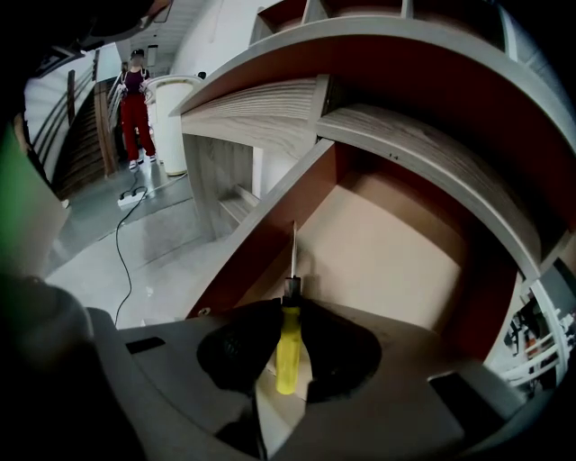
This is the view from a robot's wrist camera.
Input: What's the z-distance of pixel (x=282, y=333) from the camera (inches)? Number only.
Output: 3.8
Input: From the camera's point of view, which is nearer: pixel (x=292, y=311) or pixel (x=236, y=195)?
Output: pixel (x=292, y=311)
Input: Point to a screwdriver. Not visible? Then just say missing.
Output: (x=287, y=346)
